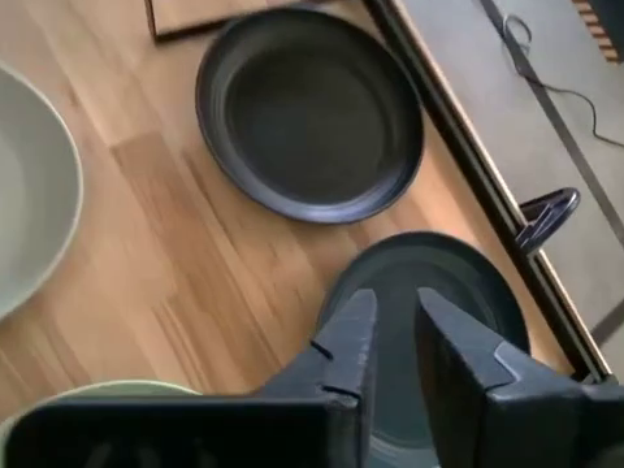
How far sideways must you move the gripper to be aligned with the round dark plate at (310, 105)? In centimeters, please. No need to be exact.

left: 5 cm

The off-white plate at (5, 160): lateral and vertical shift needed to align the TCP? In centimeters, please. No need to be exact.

left: 25 cm, up: 0 cm

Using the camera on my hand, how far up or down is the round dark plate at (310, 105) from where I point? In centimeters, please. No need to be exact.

up: 3 cm

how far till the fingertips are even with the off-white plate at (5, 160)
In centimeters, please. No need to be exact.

18 cm

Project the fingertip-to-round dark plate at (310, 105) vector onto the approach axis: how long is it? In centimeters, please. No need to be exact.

29 cm

